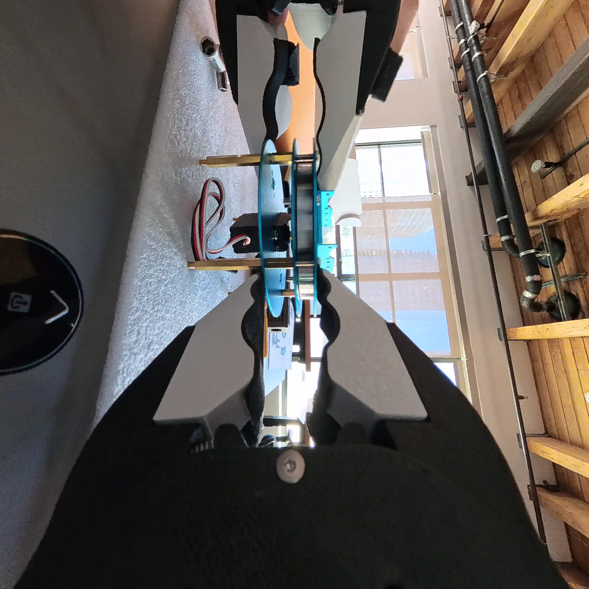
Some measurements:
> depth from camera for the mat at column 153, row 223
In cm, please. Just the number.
11.2
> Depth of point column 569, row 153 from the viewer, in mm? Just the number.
2512
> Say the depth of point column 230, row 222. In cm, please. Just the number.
22.1
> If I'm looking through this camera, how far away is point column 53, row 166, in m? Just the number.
0.072
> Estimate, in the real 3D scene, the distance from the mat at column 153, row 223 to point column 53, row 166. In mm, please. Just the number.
41
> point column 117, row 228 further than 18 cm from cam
no
